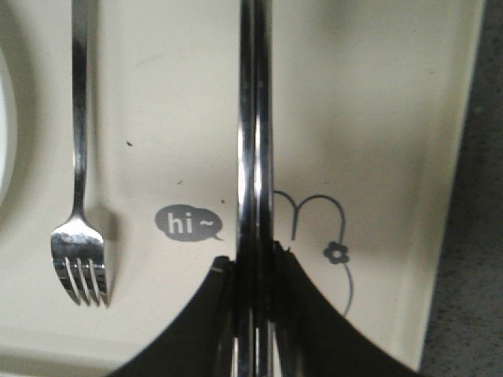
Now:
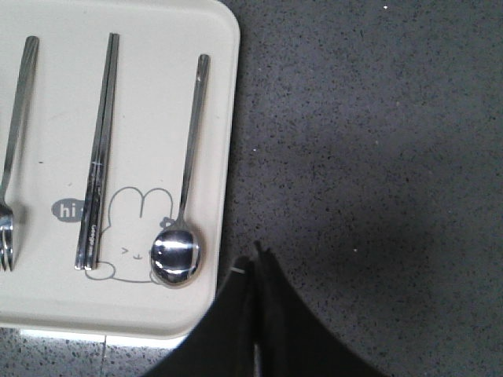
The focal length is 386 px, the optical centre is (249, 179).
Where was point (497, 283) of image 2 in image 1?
out of view
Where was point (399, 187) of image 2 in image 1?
out of view
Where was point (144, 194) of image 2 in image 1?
[298, 204]
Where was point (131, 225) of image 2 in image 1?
hidden
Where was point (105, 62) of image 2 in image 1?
out of view
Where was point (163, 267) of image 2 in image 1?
hidden
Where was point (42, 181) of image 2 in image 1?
[136, 175]
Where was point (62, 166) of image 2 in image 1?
[165, 153]
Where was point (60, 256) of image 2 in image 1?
[174, 289]
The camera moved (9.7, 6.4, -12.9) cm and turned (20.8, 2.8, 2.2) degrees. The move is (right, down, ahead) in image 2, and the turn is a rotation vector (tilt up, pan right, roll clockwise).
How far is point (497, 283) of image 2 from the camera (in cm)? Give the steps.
Same point in image 1: out of view, so can't triangulate
Depth by eye ≈ 29.0 cm
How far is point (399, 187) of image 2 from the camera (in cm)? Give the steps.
Same point in image 1: out of view, so can't triangulate
Depth by eye ≈ 30.3 cm
